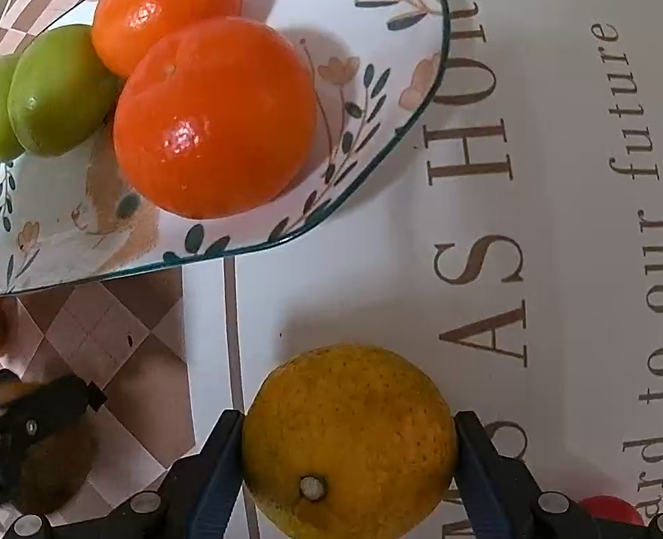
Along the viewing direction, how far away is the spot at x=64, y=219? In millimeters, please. 176
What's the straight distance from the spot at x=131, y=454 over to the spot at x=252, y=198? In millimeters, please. 133
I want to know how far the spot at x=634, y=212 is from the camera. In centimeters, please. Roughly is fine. 11
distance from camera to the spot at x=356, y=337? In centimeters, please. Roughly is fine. 14
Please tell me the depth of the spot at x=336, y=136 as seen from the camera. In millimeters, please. 133
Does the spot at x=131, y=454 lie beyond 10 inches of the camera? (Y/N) N
